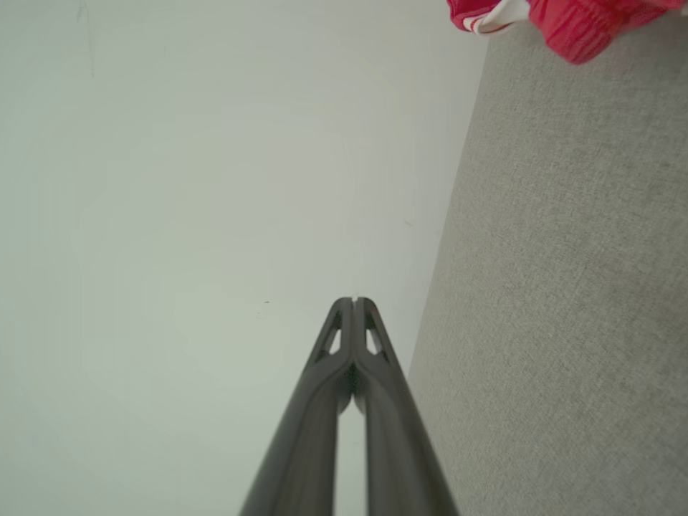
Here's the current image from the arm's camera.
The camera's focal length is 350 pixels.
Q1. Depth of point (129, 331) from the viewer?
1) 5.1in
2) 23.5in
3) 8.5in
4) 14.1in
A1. 2

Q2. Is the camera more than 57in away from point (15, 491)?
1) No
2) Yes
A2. 1

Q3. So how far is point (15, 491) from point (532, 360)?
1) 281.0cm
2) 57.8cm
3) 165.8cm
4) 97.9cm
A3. 4

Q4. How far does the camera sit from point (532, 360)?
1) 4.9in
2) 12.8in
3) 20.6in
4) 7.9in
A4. 4

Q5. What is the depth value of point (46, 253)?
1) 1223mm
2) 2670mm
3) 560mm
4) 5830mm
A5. 3

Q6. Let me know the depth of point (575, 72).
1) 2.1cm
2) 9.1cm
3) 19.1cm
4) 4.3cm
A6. 3

